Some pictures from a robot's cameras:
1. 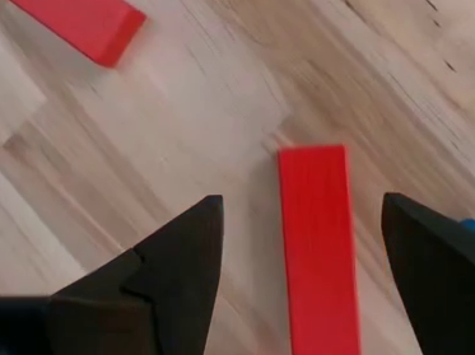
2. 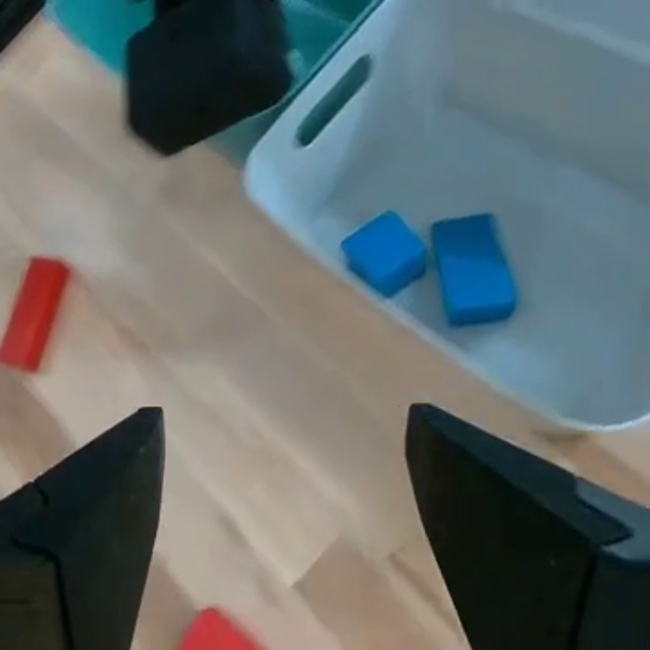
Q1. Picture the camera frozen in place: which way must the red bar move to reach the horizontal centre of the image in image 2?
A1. right

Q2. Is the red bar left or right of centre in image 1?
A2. right

